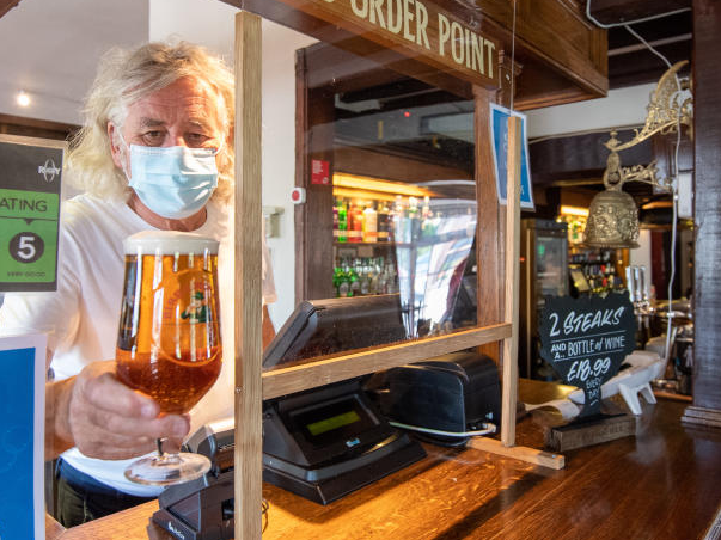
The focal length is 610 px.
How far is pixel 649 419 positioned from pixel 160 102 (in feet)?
5.85

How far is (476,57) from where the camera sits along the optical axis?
59.2 inches

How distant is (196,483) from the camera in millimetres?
1102

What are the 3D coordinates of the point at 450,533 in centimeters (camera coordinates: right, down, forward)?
(17, 48, 112)

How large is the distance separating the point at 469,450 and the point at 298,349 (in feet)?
2.37

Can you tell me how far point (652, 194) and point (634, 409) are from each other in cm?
658

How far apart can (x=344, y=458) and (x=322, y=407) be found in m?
0.12

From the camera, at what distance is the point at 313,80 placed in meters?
1.58

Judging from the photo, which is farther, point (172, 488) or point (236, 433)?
point (172, 488)

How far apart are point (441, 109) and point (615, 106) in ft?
13.0

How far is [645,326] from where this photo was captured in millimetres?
7728

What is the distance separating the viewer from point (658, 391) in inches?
101

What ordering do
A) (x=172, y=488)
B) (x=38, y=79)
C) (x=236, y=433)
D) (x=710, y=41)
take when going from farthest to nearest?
(x=38, y=79), (x=710, y=41), (x=172, y=488), (x=236, y=433)

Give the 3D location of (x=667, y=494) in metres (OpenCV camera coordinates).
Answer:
(0.69, 0.50, 1.34)

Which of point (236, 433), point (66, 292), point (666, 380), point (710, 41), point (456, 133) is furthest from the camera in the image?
point (666, 380)

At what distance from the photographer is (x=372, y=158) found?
1.93 metres

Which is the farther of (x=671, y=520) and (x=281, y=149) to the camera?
(x=281, y=149)

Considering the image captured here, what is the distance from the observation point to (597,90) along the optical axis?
2384mm

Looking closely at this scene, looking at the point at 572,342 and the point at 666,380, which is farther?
the point at 666,380

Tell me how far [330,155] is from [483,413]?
3.91 feet

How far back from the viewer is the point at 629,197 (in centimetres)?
283

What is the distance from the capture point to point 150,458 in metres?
1.06

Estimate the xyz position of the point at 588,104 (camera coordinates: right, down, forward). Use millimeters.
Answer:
(1988, -1439, 5172)
